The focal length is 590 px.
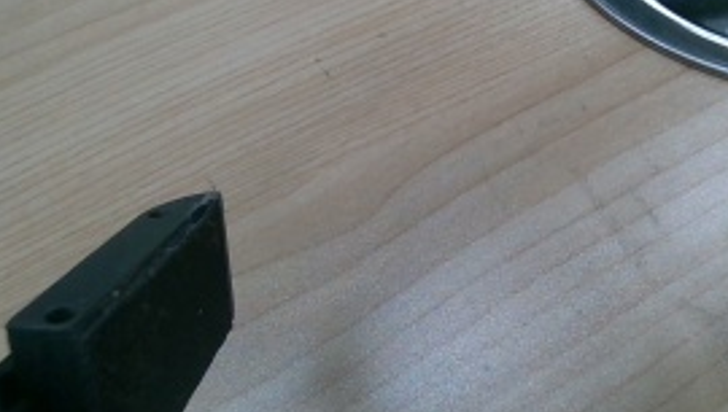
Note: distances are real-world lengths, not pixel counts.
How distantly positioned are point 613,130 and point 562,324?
0.162 ft

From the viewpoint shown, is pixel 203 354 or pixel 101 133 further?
pixel 101 133

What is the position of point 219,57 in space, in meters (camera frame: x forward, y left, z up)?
(0.172, 0.041, 0.043)

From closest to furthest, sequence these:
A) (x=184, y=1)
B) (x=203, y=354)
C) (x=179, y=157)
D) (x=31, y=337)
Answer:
(x=31, y=337), (x=203, y=354), (x=179, y=157), (x=184, y=1)

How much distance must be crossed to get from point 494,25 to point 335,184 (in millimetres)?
62

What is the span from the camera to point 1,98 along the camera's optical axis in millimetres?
183

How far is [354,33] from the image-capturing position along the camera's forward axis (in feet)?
0.541

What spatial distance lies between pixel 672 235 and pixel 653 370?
30 mm

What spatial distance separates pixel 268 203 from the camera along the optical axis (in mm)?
149

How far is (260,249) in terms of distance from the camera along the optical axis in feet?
0.474

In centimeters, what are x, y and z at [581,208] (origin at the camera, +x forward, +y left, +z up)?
(13.0, -5.0, -0.1)

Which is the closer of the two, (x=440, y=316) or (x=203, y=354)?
(x=203, y=354)

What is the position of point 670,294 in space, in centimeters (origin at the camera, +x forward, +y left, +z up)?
(11.8, -6.4, -1.9)

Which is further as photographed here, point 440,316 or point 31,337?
point 440,316

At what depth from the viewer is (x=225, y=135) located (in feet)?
0.525

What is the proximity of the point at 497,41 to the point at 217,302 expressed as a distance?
0.101 metres

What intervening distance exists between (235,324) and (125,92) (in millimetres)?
80

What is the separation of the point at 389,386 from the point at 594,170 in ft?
0.221

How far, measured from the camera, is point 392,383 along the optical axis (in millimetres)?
125

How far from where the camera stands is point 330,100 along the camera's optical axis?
0.157m

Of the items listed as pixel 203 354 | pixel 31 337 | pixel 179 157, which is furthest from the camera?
pixel 179 157

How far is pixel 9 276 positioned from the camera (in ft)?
0.515

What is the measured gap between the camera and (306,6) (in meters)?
0.173
